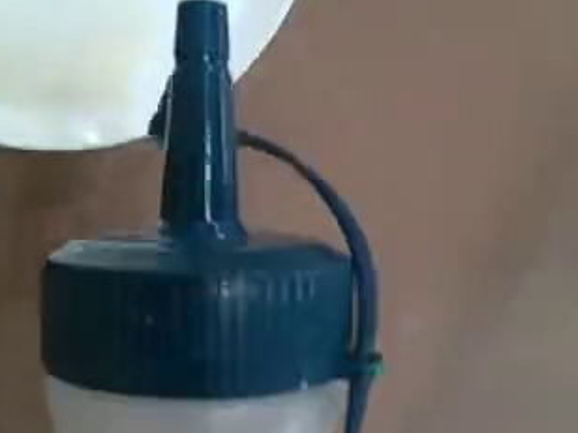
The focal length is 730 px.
From the look of it, the spot at pixel (27, 6) is 23.0cm from the camera.
The distance between the lens and the spot at pixel (136, 72) is 24.7cm.
The additional distance from the camera to the spot at pixel (522, 201), beyond the spot at pixel (415, 38), is 6.4cm.
Seen from the camera, the spot at pixel (12, 409) lies at a depth of 25.6cm.
The spot at pixel (522, 201) and the spot at pixel (346, 132) sit about 12.6cm from each other.
From the lens, the spot at pixel (346, 132) is about 31.5cm away.
A straight line from the spot at pixel (12, 409) to the spot at pixel (415, 38) would be 22.4cm long.
